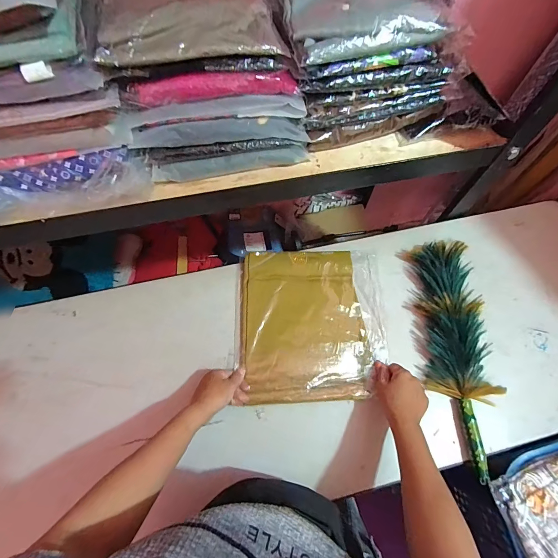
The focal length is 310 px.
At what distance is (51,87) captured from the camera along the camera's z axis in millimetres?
399

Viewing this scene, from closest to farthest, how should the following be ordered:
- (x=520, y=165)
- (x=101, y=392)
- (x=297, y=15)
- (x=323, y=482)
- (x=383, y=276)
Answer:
(x=297, y=15) → (x=323, y=482) → (x=101, y=392) → (x=383, y=276) → (x=520, y=165)

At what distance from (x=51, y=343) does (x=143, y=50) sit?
516mm

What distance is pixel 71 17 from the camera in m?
0.389

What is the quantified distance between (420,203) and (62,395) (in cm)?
145.5

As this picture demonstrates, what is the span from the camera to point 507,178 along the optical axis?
92.2 cm

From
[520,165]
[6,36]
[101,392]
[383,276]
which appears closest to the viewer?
[6,36]

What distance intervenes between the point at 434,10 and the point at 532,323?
0.570 meters

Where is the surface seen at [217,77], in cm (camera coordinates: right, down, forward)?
(-8.6, -27.9, 43.5)

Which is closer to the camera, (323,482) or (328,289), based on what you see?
(323,482)

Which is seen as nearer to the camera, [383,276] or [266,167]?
[266,167]

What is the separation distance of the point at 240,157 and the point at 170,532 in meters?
0.502

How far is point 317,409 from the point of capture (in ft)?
1.905

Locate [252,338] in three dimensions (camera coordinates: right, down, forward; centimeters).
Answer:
(-5.0, 11.1, 58.7)

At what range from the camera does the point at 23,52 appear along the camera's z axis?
1.216 ft

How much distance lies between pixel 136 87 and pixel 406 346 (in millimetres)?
608

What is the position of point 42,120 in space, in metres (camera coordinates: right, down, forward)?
(-0.309, -0.208, 0.410)

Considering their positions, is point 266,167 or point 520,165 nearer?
point 266,167

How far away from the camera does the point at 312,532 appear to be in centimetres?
32.0

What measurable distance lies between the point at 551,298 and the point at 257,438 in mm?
649

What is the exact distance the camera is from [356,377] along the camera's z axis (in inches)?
22.01

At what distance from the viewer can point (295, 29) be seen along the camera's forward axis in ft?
1.489

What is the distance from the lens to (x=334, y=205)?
119.3cm
